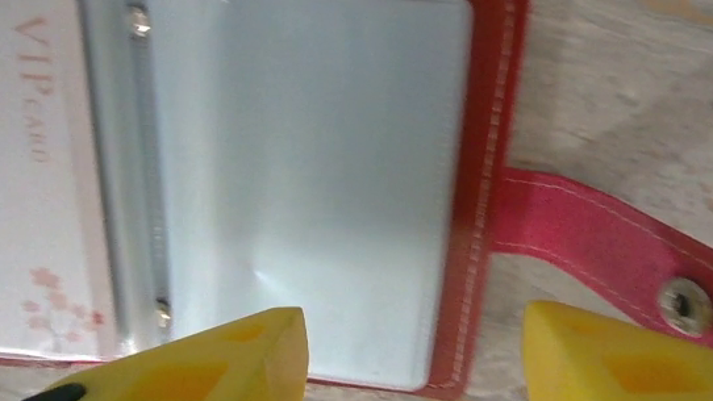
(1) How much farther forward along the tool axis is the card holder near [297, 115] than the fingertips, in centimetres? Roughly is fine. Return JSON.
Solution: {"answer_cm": 3}
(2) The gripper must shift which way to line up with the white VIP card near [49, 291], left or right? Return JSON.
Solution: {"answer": "left"}
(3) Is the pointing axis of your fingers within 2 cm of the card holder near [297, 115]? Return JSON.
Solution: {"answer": false}
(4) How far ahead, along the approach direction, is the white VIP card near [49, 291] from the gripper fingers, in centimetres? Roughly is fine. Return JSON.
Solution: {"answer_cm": 2}
